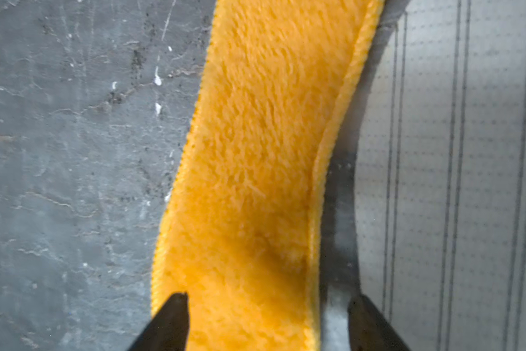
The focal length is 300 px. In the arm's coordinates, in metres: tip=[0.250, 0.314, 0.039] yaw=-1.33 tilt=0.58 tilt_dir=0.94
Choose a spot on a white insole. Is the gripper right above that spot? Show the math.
White insole: at (502, 140)
Spot straight below the gripper: (294, 280)
Error right in the image ≈ 0.064 m
Error up in the image ≈ 0.049 m
Image right, in the arm's axes = (cos(yaw), sin(yaw)) = (cos(-1.33), sin(-1.33)) = (0.238, -0.971)
Image up, in the arm's axes = (-sin(yaw), cos(yaw)) = (0.971, 0.238)
Move = error right × image right + error up × image up = 0.064 × (0.238, -0.971) + 0.049 × (0.971, 0.238) = (0.063, -0.050) m
Target = tip + move = (0.250, 0.314) + (0.063, -0.050) = (0.313, 0.264) m
Distance to move = √(0.063² + (-0.050)²) = 0.080 m
Lined up (within 0.02 m)? 0.080 ≥ 0.02, so no
